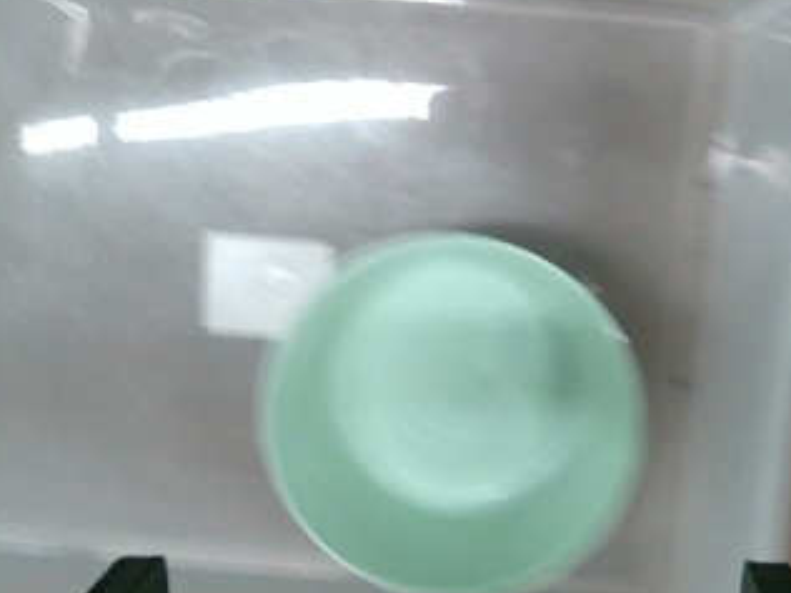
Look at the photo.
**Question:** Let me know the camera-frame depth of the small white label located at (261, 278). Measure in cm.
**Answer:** 34.9

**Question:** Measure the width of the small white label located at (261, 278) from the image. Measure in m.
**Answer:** 0.044

